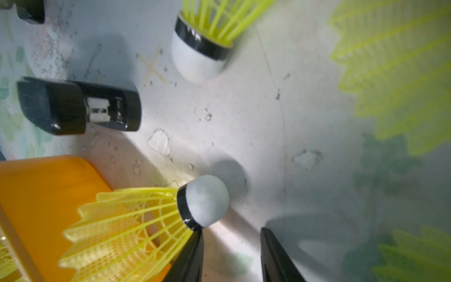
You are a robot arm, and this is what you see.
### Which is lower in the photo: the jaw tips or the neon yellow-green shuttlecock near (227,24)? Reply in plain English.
The jaw tips are lower in the photo.

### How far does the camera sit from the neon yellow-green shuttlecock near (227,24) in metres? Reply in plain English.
Somewhere near 0.076 m.

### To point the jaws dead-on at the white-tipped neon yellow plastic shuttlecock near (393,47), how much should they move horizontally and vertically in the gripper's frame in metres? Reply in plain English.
I'd say 0.065 m right and 0.092 m up.

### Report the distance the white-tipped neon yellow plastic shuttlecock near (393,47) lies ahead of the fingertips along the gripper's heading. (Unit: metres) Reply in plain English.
That'd be 0.010 m.

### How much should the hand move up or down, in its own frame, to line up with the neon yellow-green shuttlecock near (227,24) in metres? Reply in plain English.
0.102 m up in the wrist view.

